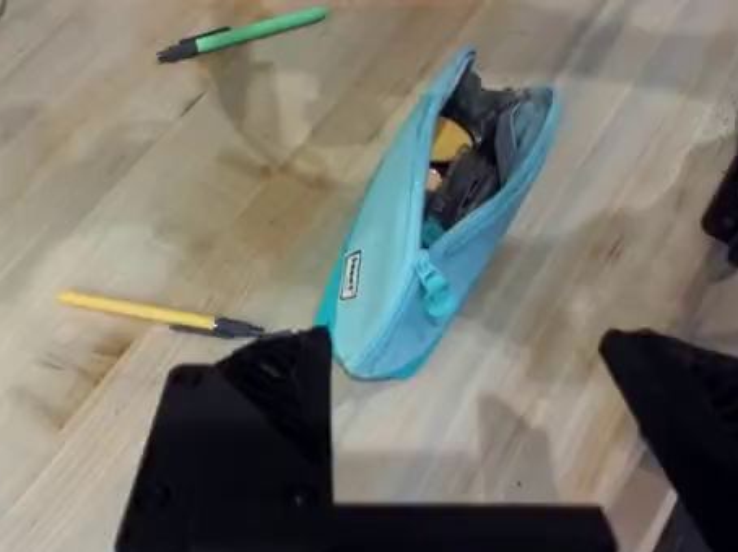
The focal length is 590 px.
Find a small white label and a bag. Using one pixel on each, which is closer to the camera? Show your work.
Small white label: pixel (350, 270), depth ≈ 37.9 cm
Bag: pixel (400, 281), depth ≈ 33.0 cm
Depths: 33.0 < 37.9
Closer: bag
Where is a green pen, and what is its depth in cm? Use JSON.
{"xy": [217, 39], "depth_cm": 48.2}
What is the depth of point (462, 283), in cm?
38.8
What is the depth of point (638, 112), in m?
0.48
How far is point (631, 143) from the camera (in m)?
0.47
